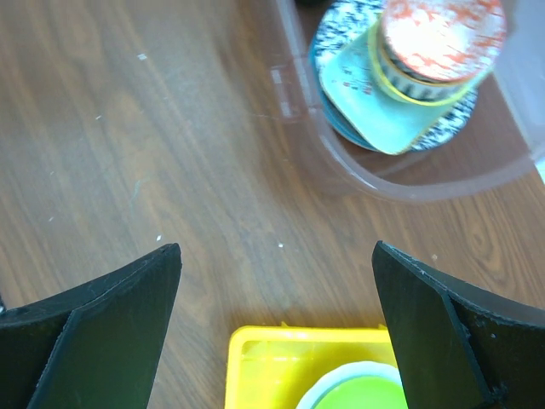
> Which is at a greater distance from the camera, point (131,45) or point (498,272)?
Point (498,272)
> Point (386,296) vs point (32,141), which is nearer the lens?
Point (386,296)
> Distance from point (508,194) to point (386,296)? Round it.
47 centimetres
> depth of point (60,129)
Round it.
36 centimetres
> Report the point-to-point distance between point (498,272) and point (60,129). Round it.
59 centimetres
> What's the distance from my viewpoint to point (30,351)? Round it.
6 centimetres
